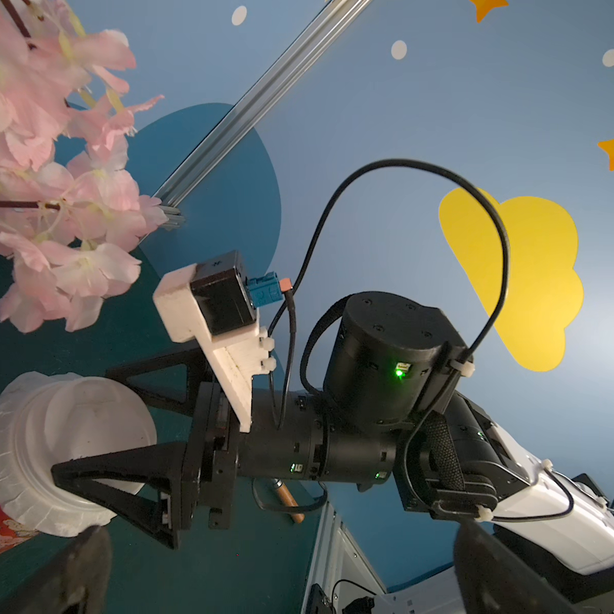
1. How far should you strafe to line up with the white plastic lid seen at (58,418)?
a) left: 5.7 inches
b) right: 5.7 inches
a
2. What is the distance between the camera and the white plastic lid seen at (58,418)?
a) 13.8 inches
b) 8.7 inches
b
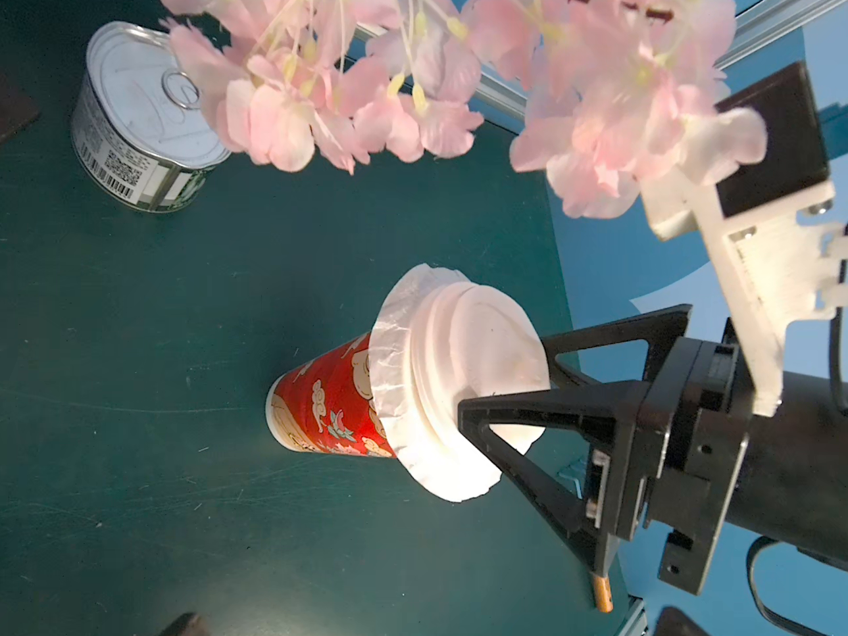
3. How far should you strafe to line up with the grey can seen at (147,145)?
a) left: 6.0 inches
b) right: 6.0 inches
a
4. What is the distance between the camera and the grey can seen at (147,145)?
a) 39.7 inches
b) 9.3 inches
c) 15.1 inches
d) 24.5 inches
b
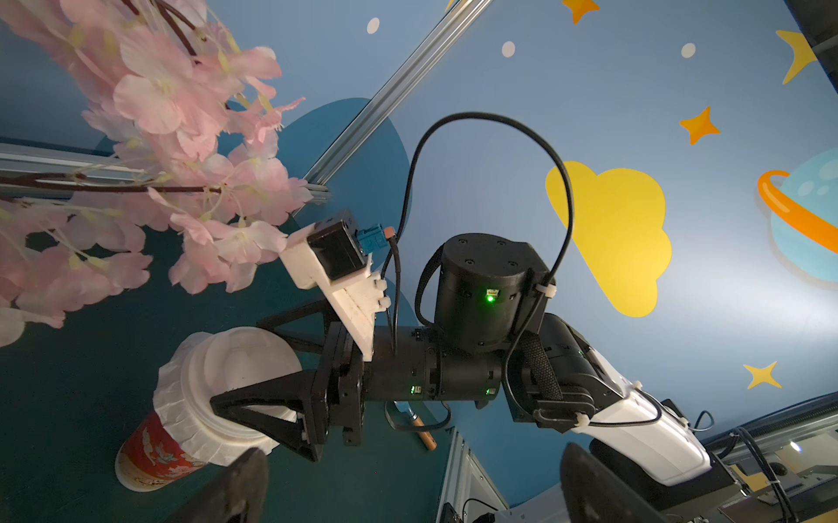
5. How far should you strafe to line up with the lid seen at (242,356)?
a) left: 5.5 inches
b) right: 5.5 inches
a
6. What is the distance between the camera and the lid seen at (242,356)?
a) 1.2 inches
b) 2.3 inches
c) 4.7 inches
d) 9.3 inches
d
